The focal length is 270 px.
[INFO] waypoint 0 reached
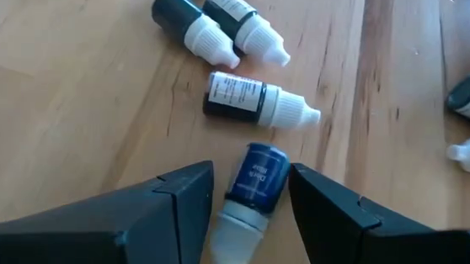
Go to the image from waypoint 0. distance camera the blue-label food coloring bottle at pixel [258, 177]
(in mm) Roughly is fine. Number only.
96

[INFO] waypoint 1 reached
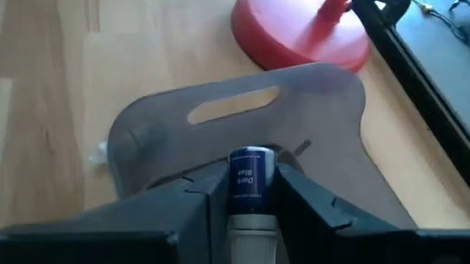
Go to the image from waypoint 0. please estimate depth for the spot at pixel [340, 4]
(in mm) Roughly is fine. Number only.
155

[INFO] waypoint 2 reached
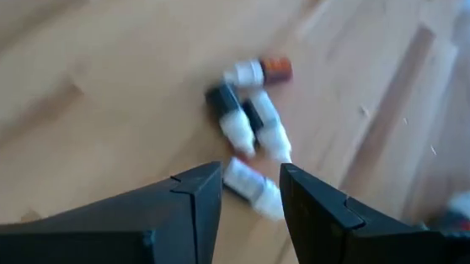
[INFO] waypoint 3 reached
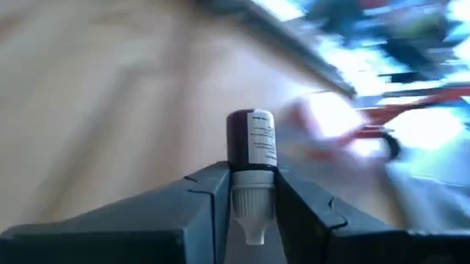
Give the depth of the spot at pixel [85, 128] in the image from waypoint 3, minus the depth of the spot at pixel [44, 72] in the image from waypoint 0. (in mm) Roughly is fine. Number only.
84

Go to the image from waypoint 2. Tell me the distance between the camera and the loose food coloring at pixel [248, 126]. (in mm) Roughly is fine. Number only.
163

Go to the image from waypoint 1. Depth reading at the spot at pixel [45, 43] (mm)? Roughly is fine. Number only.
202

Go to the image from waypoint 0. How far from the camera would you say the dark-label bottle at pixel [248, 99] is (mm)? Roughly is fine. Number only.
106

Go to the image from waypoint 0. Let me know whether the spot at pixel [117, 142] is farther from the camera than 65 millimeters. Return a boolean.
true

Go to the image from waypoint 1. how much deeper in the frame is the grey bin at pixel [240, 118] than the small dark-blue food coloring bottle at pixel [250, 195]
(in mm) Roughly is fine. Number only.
68

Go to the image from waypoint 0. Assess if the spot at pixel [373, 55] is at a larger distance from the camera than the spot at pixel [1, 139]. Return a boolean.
true

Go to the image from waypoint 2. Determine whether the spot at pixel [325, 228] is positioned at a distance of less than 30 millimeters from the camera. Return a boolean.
false

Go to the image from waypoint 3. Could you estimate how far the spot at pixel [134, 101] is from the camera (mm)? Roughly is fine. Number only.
244

